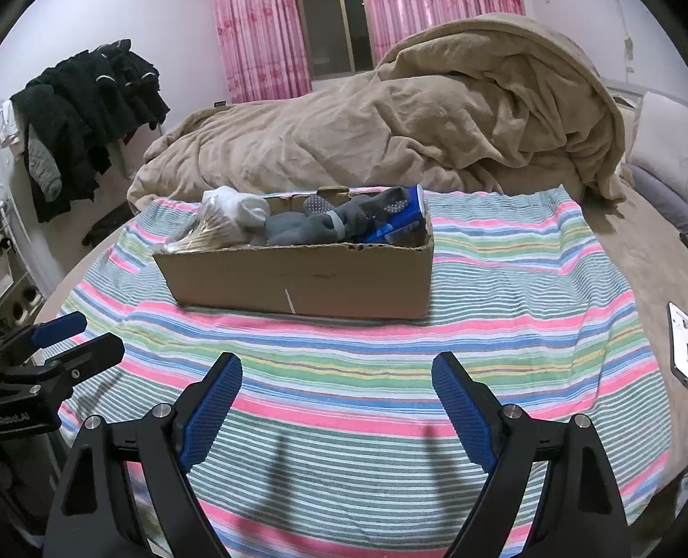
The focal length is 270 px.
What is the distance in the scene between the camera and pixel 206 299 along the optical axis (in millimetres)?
245

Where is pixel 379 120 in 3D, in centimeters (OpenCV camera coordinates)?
(5.8, -25.3, 38.4)

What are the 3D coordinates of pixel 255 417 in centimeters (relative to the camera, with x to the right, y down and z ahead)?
(-5.9, 9.4, 16.2)

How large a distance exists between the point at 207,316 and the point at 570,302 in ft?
1.191

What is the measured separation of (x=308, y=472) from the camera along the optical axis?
13.4 centimetres

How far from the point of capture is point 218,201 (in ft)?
0.764

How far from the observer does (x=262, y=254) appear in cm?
19.4

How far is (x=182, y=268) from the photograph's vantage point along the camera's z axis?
0.721 feet

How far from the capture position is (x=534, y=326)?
0.615 ft

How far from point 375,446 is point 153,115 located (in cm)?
198.2

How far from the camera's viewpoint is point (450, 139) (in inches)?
14.51

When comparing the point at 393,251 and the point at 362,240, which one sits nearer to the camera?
the point at 393,251

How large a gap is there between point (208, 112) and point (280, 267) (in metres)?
0.837

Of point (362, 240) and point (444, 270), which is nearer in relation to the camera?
point (362, 240)

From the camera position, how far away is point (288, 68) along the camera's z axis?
6.811ft

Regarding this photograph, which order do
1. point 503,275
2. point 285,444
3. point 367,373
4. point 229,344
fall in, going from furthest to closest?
point 503,275 → point 229,344 → point 367,373 → point 285,444

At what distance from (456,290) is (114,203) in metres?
2.034

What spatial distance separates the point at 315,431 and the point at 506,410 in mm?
123

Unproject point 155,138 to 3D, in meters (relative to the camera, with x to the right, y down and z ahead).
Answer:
(-1.326, -0.999, 1.409)

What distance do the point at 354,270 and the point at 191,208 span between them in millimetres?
422

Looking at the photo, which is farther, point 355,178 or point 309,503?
point 355,178

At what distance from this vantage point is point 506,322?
0.196 m

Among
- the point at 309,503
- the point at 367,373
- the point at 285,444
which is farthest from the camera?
the point at 367,373
